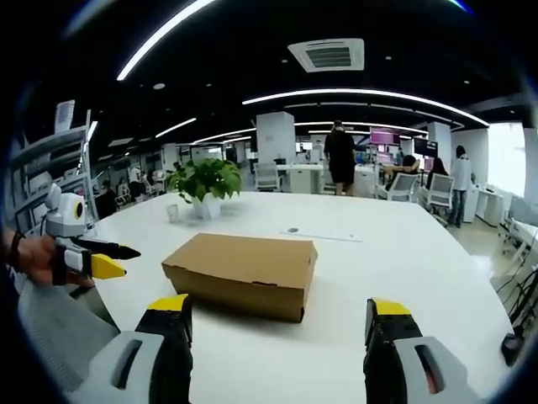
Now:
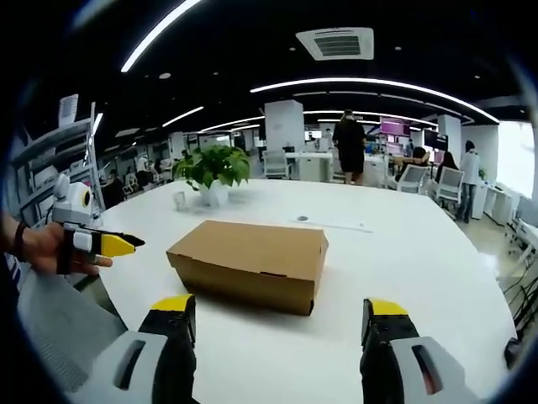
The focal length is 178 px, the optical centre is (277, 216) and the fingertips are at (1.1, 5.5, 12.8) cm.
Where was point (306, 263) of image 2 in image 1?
[296, 273]
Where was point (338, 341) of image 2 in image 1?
[329, 346]
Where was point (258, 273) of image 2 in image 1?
[250, 283]
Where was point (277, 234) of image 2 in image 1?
[268, 245]
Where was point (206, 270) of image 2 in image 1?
[200, 281]
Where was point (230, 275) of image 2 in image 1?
[224, 285]
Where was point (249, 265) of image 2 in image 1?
[241, 275]
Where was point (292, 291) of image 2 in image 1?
[282, 299]
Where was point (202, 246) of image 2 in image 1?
[196, 258]
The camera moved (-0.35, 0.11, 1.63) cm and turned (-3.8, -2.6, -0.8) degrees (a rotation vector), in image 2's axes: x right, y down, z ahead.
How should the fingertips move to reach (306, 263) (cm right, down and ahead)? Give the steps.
Same point in image 1: (296, 273)
Lens distortion: small
With the camera's turn undone = (296, 273) rotated by (3.8, 2.6, 0.8) degrees = (303, 261)
Disparity in x = 303 − 306 = -3 px, too small to triangulate
Depth ≈ 26.8 cm
Right of the camera ≈ 4.6 cm
Down from the camera ≈ 7.4 cm
Offset = (right, down, depth) − fingertips = (4.6, 7.4, 26.8) − (1.1, 5.5, 12.8) = (3.5, 1.9, 14.0) cm
Is that point where the fingertips would close? no
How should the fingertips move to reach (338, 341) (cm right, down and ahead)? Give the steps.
Same point in image 1: (329, 346)
Lens distortion: too large to triangulate
Depth ≈ 21.3 cm
Right of the camera ≈ 9.4 cm
Down from the camera ≈ 19.3 cm
Offset = (right, down, depth) − fingertips = (9.4, 19.3, 21.3) − (1.1, 5.5, 12.8) = (8.3, 13.8, 8.5) cm
Is that point where the fingertips would close? no
